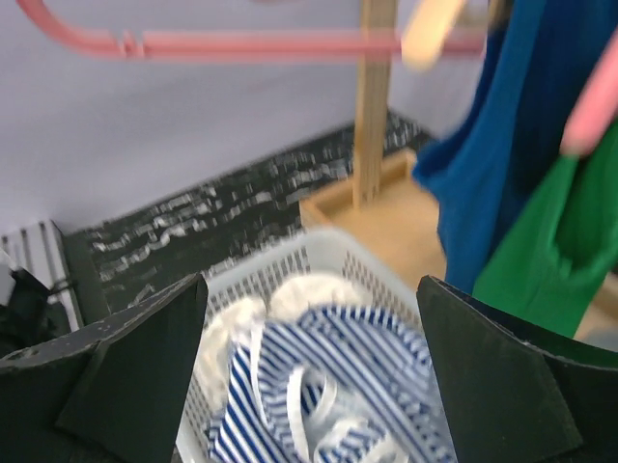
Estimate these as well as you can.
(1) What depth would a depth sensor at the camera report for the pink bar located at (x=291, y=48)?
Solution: That's 299 mm.
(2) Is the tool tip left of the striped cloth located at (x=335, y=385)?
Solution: Yep
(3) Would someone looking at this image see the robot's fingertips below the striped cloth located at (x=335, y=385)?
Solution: Nope.
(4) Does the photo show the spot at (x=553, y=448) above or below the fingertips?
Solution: In the photo, the spot at (x=553, y=448) is below the fingertips.
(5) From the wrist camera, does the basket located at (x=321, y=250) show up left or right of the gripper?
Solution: Right.
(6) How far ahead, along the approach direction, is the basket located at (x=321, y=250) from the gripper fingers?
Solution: 218 mm ahead.
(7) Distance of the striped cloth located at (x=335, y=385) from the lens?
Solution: Approximately 314 mm.
